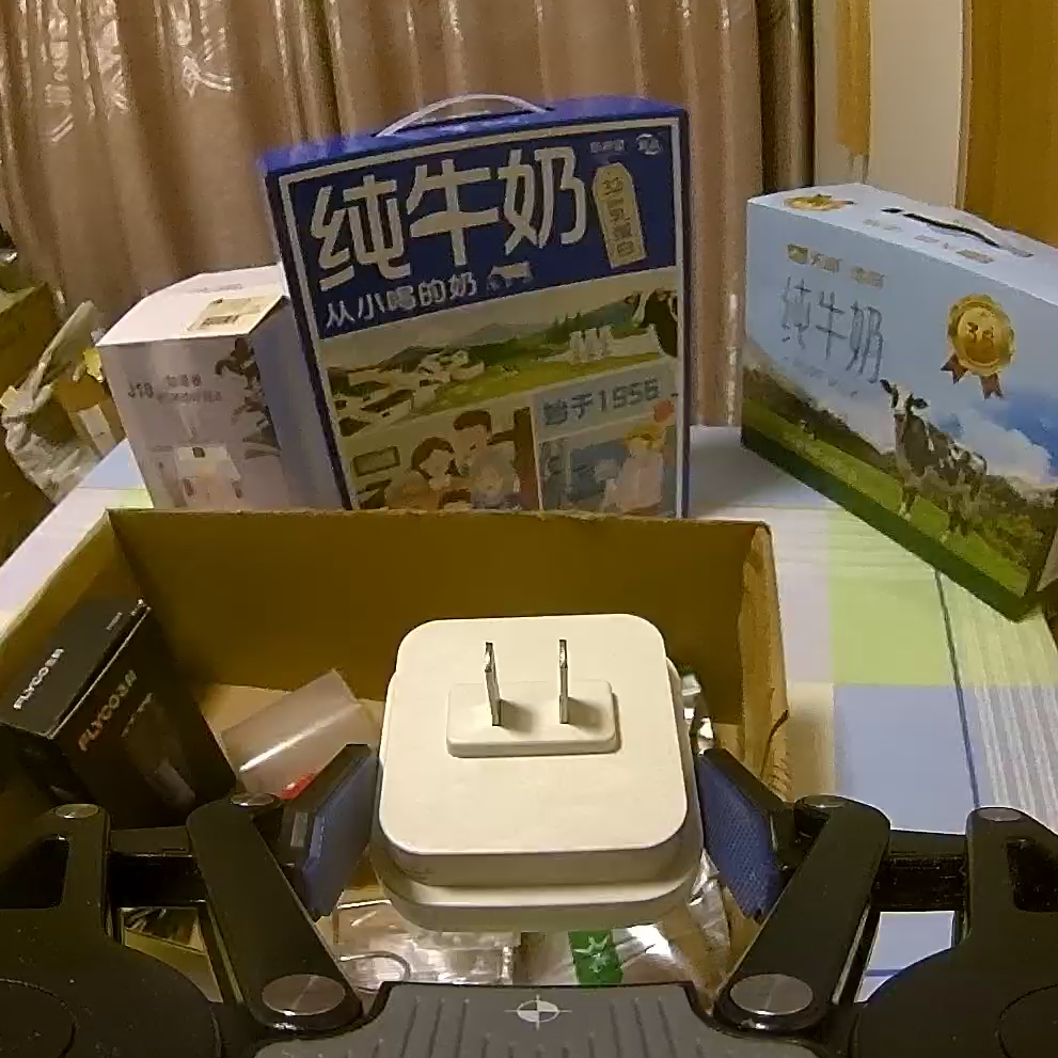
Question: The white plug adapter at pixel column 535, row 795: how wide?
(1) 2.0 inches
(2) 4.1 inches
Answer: (1) 2.0 inches

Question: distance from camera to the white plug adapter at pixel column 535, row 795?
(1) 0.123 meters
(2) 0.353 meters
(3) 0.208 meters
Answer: (1) 0.123 meters

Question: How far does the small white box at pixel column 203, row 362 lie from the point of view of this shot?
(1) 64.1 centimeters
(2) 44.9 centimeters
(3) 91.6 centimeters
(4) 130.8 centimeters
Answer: (2) 44.9 centimeters

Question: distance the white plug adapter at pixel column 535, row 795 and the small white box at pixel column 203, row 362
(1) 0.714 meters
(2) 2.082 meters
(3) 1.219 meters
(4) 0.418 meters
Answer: (4) 0.418 meters

